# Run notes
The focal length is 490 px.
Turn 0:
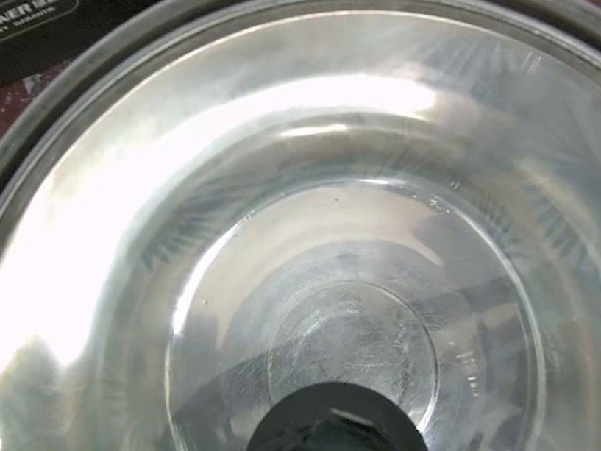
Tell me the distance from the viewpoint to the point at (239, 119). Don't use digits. eighteen centimetres
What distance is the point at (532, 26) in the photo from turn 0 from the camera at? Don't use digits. fourteen centimetres
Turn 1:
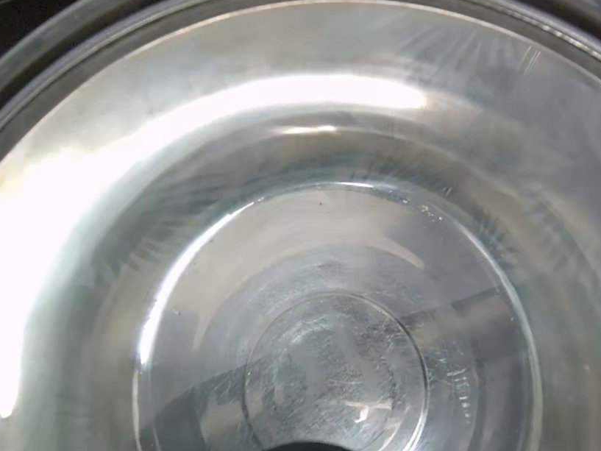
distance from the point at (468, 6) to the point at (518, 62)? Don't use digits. two centimetres
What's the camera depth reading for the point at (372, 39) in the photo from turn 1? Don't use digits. fourteen centimetres
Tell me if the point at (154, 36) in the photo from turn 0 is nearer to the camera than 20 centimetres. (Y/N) Y
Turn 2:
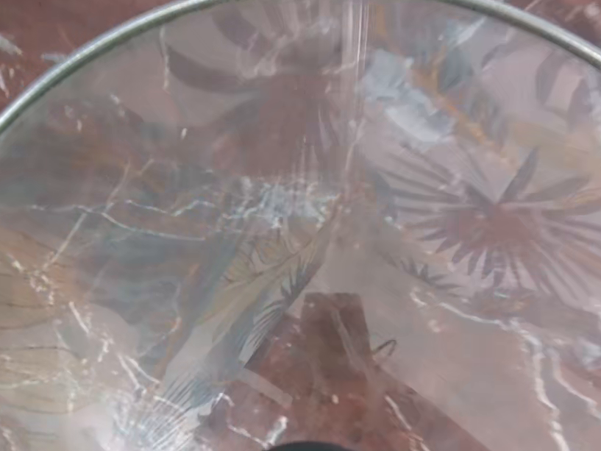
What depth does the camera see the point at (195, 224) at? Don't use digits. fifteen centimetres
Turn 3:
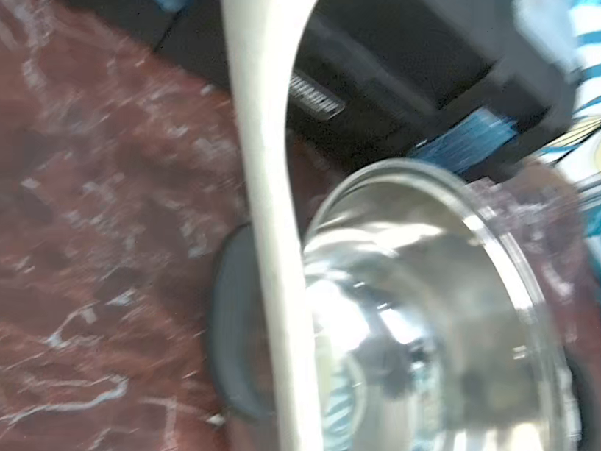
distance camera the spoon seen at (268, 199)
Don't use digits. seven centimetres
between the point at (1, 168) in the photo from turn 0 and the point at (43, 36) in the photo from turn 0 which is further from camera the point at (43, 36) in the photo from turn 0
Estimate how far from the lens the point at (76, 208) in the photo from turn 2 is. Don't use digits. fifteen centimetres
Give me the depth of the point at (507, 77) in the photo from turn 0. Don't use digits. fifteen centimetres
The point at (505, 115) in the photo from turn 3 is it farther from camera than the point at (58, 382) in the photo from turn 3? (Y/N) Y
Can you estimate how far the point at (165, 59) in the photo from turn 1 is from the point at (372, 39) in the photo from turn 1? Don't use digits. six centimetres
